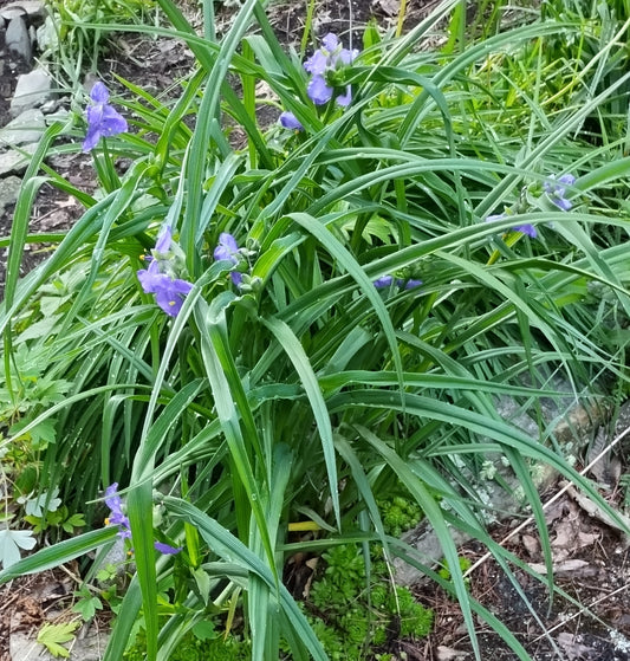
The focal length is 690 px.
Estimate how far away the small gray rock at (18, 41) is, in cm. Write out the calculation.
Opposite edges: (13, 17), (28, 62)
Actual span: about 20.9 cm
Span in pixels = sqrt((28 - 13)^2 + (62 - 17)^2) = 47 px
Distance = focal length * actual span / span in pixels = 690 * 20.9 / 47 = 306.8 cm
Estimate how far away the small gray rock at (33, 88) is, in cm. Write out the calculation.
Opposite edges: (44, 67), (13, 116)
Actual span: about 23.9 cm
Span in pixels = sqrt((44 - 13)^2 + (116 - 67)^2) = 58 px
Distance = focal length * actual span / span in pixels = 690 * 23.9 / 58 = 284.3 cm
